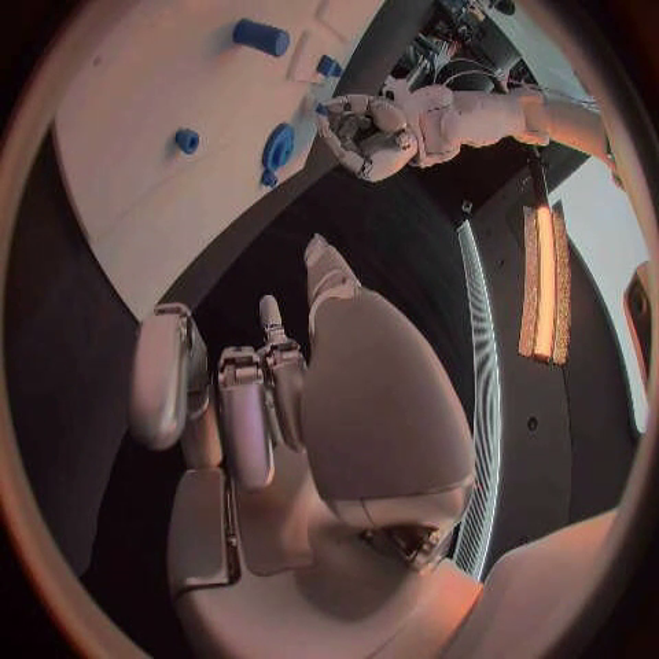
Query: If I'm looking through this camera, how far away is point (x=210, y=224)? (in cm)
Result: approx. 19.3 centimetres
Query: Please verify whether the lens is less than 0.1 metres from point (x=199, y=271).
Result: no
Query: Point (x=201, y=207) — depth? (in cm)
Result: approx. 15.9 centimetres
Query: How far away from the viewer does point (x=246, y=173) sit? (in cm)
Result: approx. 19.7 centimetres
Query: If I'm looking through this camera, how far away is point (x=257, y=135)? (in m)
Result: approx. 0.164 metres
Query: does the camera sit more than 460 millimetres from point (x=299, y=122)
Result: no
